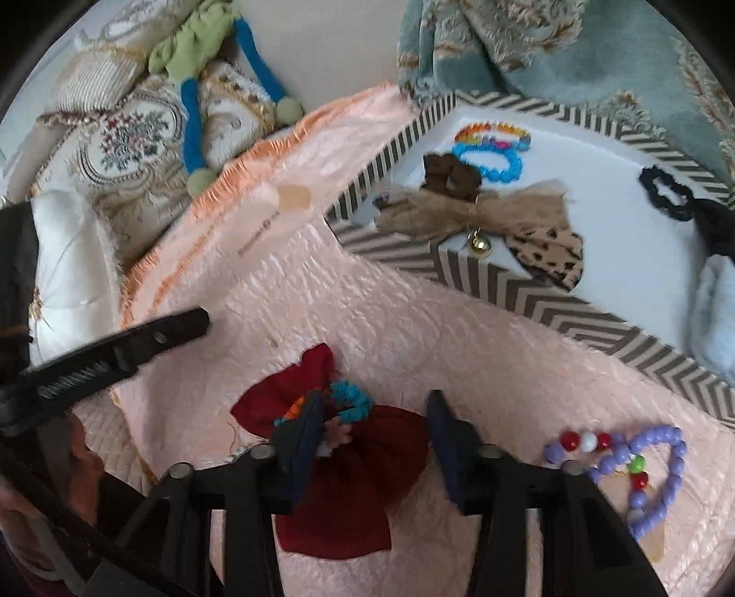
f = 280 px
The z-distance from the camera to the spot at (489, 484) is 6.4 cm.
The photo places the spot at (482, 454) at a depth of 7.3 cm.
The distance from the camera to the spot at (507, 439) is 10.7 cm.
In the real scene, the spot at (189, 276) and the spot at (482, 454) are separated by 31.7 cm, point to point.
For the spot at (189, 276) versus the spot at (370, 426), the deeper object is the spot at (189, 276).
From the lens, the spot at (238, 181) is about 34.6 cm away.
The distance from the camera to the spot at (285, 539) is 8.6 cm.
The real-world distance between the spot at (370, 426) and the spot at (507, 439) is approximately 6.1 cm.
